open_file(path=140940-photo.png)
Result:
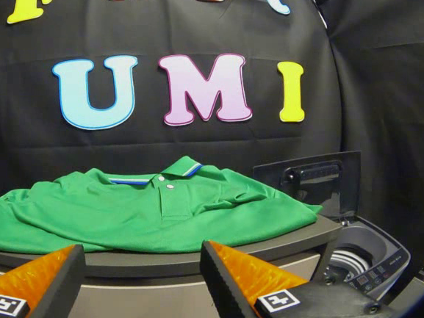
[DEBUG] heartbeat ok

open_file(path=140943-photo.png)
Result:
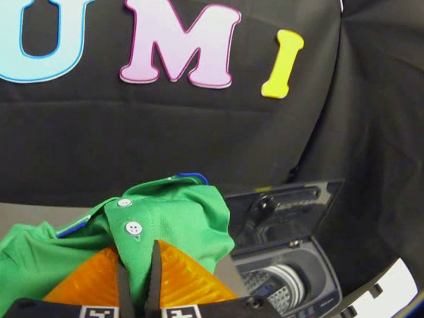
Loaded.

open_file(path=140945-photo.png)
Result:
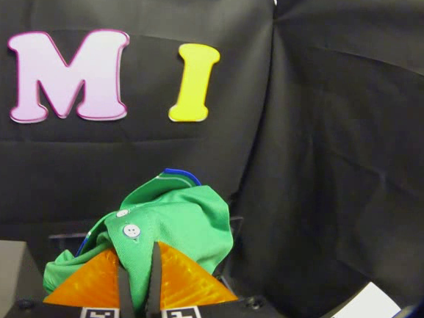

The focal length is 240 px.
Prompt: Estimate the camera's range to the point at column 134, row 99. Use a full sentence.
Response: The distance from the camera to the point at column 134, row 99 is 68.8 cm.

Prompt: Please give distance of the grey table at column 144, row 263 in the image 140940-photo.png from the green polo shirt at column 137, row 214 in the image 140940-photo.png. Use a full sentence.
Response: From the grey table at column 144, row 263 in the image 140940-photo.png to the green polo shirt at column 137, row 214 in the image 140940-photo.png it is 8.1 cm.

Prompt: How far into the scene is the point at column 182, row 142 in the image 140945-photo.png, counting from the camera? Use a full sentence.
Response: Relative to the camera, the point at column 182, row 142 in the image 140945-photo.png sits at a depth of 84.7 cm.

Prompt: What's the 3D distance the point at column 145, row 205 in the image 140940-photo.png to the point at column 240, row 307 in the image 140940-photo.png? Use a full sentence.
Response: The direct distance between the point at column 145, row 205 in the image 140940-photo.png and the point at column 240, row 307 in the image 140940-photo.png works out to 21.9 cm.

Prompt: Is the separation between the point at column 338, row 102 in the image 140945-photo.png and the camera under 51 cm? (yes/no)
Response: no

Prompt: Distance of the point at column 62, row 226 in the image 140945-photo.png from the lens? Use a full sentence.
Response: The depth of the point at column 62, row 226 in the image 140945-photo.png is 72.8 cm.

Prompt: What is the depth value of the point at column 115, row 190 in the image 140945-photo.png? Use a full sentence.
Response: The z-distance from the camera to the point at column 115, row 190 in the image 140945-photo.png is 78.5 cm.

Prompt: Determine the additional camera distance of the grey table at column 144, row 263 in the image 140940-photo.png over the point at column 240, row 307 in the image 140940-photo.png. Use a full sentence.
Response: The range offset of the grey table at column 144, row 263 in the image 140940-photo.png beyond the point at column 240, row 307 in the image 140940-photo.png is 10.7 cm.

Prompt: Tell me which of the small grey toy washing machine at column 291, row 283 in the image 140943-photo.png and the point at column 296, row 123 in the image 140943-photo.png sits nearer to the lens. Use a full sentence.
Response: The small grey toy washing machine at column 291, row 283 in the image 140943-photo.png and the point at column 296, row 123 in the image 140943-photo.png differ in depth, and the closer of them is the small grey toy washing machine at column 291, row 283 in the image 140943-photo.png.

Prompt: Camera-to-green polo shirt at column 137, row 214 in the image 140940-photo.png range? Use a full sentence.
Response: Looking through the camera, the green polo shirt at column 137, row 214 in the image 140940-photo.png is about 25.7 cm away.

